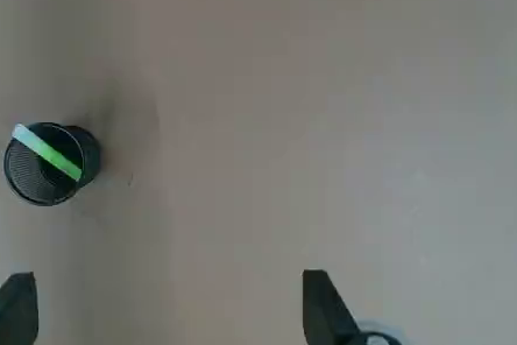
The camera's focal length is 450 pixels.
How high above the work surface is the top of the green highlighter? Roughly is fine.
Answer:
4 inches
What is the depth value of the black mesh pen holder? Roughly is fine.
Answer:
21 inches
